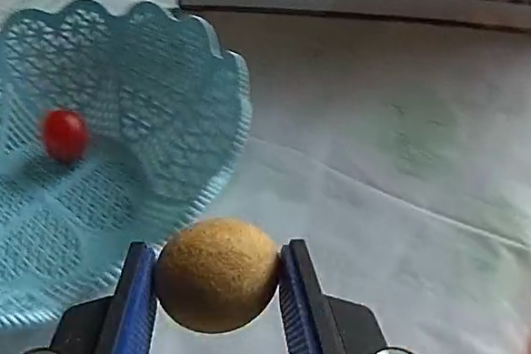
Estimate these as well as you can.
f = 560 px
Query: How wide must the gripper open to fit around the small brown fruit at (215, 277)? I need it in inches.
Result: 1.0 in
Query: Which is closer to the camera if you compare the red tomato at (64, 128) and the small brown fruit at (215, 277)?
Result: the small brown fruit
